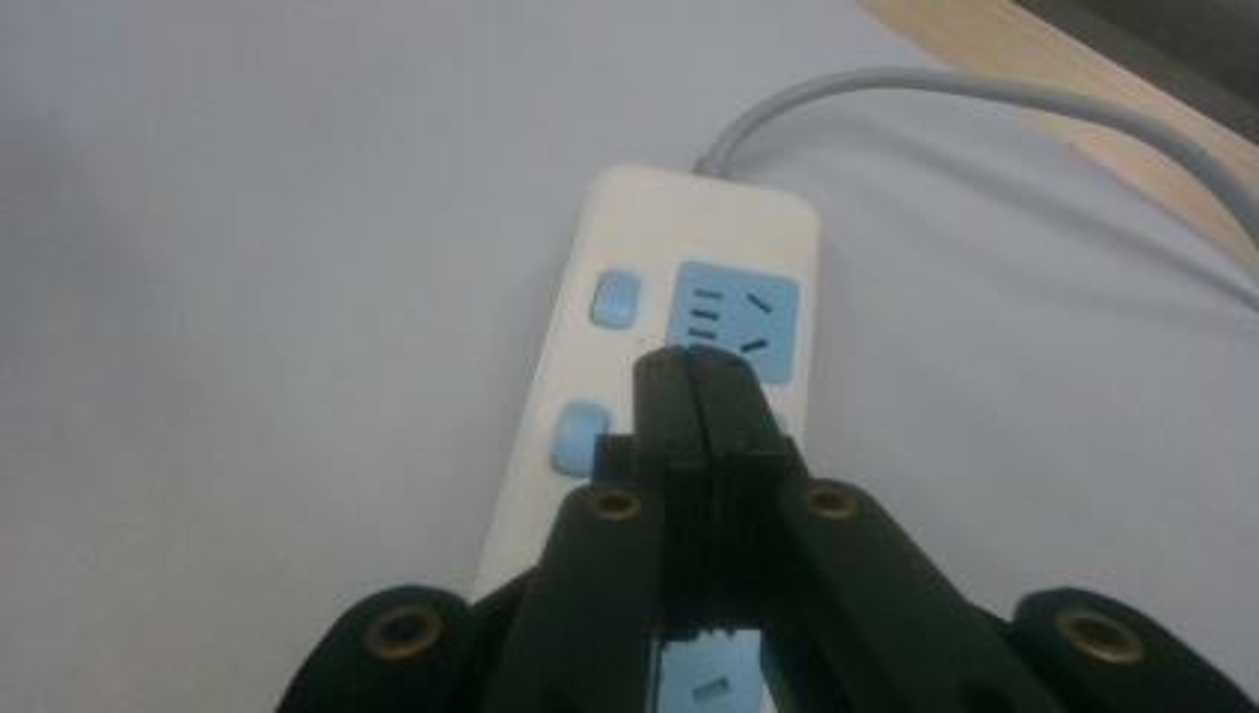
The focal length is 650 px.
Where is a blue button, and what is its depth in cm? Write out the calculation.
Location: (580, 438)
Edges: (565, 474), (590, 401)
Apparent size = √((590 − 565)² + (474 − 401)²) = 77 px
Actual size ≈ 1.9 cm
Distance from the camera = focal length × actual size ÷ apparent size = 650 × 1.9 ÷ 77 = 16.0 cm
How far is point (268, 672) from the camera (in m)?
0.161
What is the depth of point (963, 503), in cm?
18.9
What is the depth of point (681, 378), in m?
0.110
